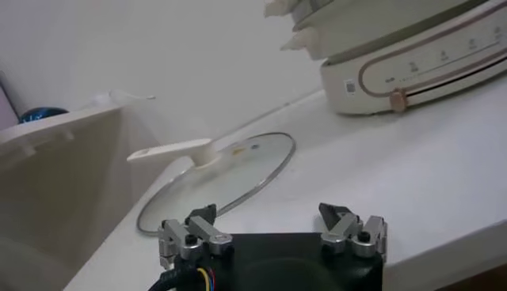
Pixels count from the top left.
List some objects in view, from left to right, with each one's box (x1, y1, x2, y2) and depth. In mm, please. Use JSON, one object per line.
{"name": "blue object", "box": [20, 108, 68, 123], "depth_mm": 523}
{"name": "glass pot lid", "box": [137, 133, 296, 236], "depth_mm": 416}

